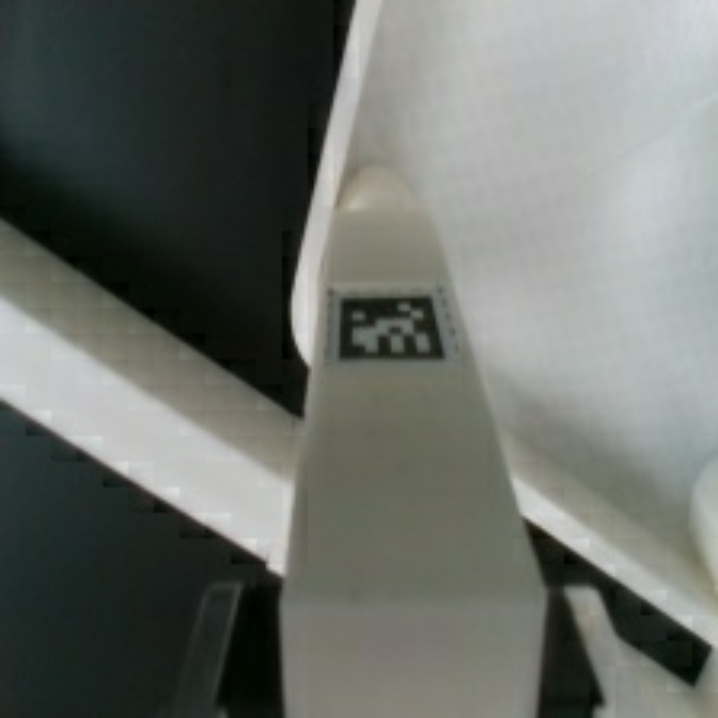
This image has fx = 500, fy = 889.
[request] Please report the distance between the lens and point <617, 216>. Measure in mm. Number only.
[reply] 192
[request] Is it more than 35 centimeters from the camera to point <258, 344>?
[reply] no
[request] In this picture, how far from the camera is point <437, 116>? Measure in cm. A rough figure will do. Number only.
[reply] 18
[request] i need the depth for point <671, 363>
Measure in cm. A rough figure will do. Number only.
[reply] 21
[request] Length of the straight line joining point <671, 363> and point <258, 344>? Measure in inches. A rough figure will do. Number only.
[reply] 7
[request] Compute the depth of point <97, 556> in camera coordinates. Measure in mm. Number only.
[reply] 221
